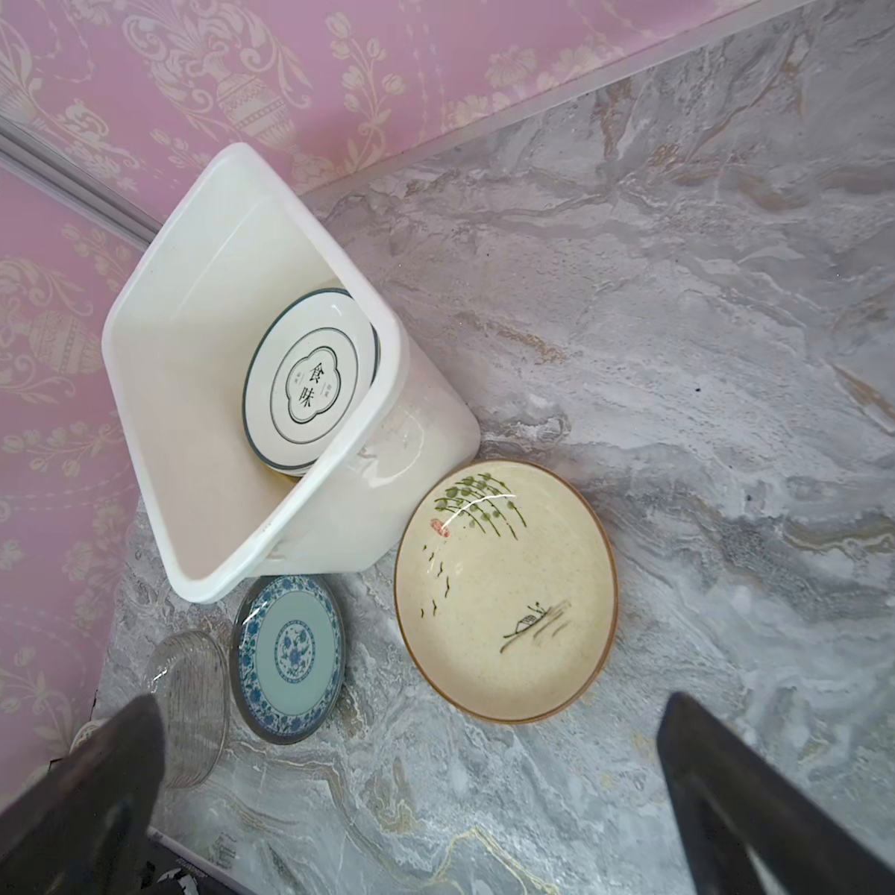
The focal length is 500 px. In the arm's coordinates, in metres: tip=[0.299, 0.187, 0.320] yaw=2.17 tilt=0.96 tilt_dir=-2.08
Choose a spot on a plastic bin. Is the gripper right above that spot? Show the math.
Plastic bin: pixel (415, 442)
Spot straight below the gripper: (648, 657)
Offset right in the picture ≈ -0.117 m
Offset up in the picture ≈ 0.136 m
Picture right, in the arm's axes = (cos(yaw), sin(yaw)) = (cos(2.17), sin(2.17)) = (-0.564, 0.826)
Picture up, in the arm's axes = (-sin(yaw), cos(yaw)) = (-0.826, -0.564)
Move = offset right * picture right + offset up * picture up = -0.117 * (-0.564, 0.826) + 0.136 * (-0.826, -0.564) = (-0.046, -0.173) m
Target = tip + move = (0.299, 0.187) + (-0.046, -0.173) = (0.253, 0.014) m
Distance to move = sqrt((-0.046)^2 + (-0.173)^2) = 0.179 m
Lined up (within 0.02 m)? 0.179 >= 0.02, so no
